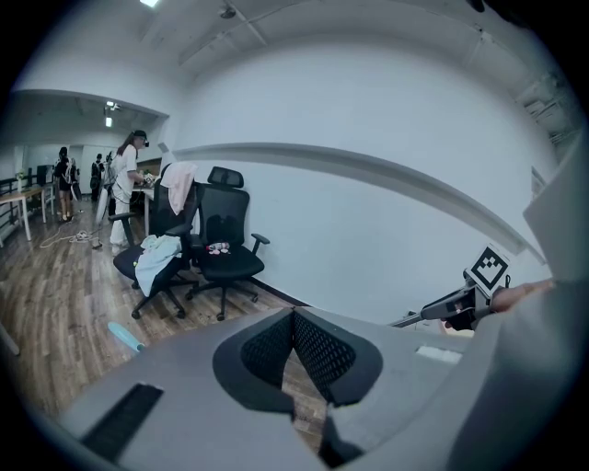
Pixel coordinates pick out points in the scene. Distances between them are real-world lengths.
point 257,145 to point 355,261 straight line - 1417 millimeters.
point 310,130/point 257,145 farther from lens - Point 257,145.
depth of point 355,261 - 1109 millimeters.
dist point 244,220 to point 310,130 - 1039 millimeters.
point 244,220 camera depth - 1398 millimeters.
